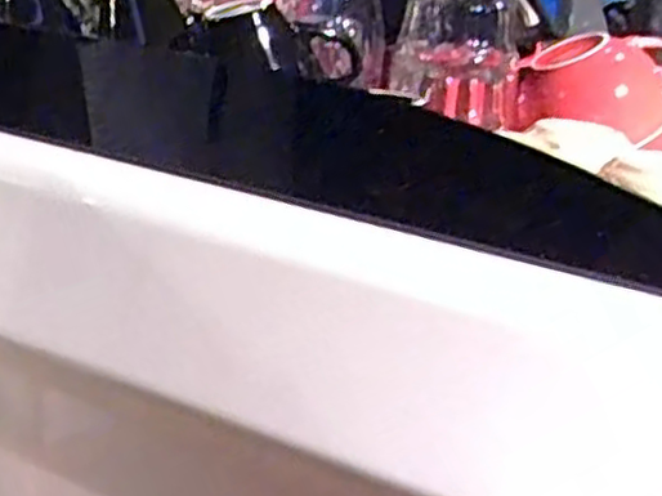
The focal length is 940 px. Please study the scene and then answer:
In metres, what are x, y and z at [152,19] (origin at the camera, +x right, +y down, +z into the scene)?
(-0.092, -0.117, 0.486)

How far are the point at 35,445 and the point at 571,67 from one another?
364mm

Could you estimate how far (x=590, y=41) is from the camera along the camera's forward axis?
53.8 cm

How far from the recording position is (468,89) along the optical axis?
50.1cm

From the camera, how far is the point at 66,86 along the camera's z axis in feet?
1.745

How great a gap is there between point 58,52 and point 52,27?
0.044 ft

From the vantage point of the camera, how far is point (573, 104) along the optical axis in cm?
52.6

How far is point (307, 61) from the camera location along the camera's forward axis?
46.6cm

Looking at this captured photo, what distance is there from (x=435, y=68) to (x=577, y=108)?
0.275 feet

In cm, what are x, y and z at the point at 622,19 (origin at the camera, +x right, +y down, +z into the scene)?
(18.9, -14.7, 61.8)

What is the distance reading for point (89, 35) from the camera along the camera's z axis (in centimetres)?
52.2

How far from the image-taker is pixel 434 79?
50.6cm

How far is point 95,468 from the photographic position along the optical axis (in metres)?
0.509

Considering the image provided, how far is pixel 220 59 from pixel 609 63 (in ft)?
0.702

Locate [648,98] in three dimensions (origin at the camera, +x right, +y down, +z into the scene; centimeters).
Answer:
(17.7, -8.3, 53.4)

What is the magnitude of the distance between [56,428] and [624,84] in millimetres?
366

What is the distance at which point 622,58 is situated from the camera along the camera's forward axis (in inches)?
20.97
